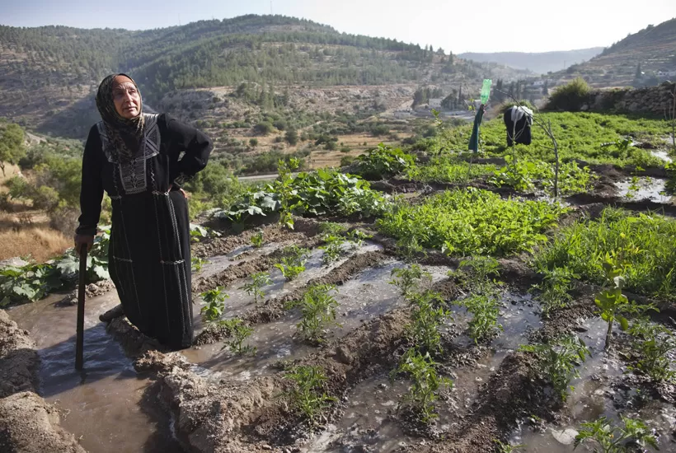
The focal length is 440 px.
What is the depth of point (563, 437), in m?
2.032
